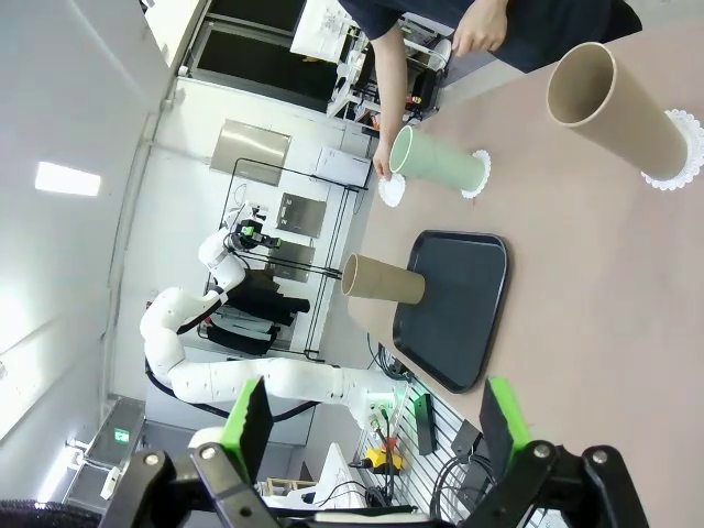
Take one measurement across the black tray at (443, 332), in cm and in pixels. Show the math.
Physical size ≈ 26.5 cm
Edges: (432, 376), (466, 233)
Size in the image = √((466 - 432)² + (376 - 233)²) = 147 px
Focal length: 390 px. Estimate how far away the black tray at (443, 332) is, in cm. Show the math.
Distance = focal length · physical size / size in the image = 390 · 26.5 / 147 = 70.3 cm
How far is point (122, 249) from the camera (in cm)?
397.8
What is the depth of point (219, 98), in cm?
416.9
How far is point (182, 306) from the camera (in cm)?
106.4
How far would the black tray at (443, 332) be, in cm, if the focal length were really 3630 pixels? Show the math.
Distance = focal length · physical size / size in the image = 3630 · 26.5 / 147 = 654.4 cm
